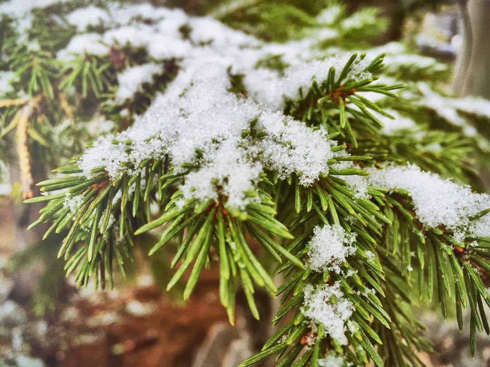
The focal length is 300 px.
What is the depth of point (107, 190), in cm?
7.5
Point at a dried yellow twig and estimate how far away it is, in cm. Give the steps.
Pixel: (24, 147)
Edge pixels: (24, 198), (31, 100)
Span in pixels = sqrt((31 - 24)^2 + (198 - 100)^2) = 98 px
Real span ≈ 3.5 cm
Distance = focal length * real span / span in pixels = 300 * 3.5 / 98 = 10.7 cm
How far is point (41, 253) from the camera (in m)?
0.14
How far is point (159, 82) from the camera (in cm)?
12.3
